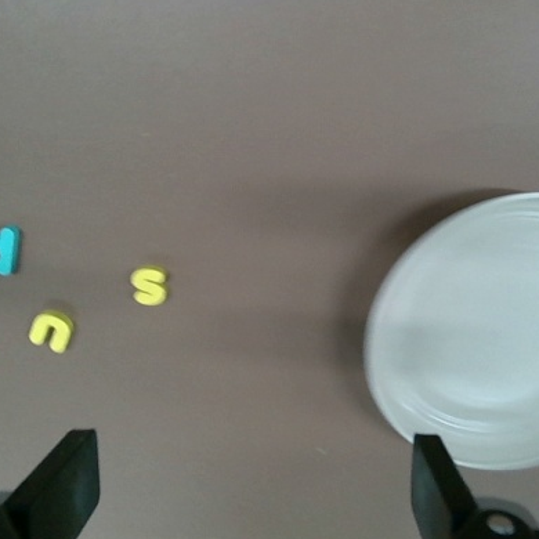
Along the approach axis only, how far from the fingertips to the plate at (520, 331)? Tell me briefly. Estimated 0.194 m.
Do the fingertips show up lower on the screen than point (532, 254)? Yes.
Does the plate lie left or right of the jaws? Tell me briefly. Confirmed: right.
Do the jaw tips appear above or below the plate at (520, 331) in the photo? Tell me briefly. The jaw tips appear below the plate at (520, 331) in the photo.
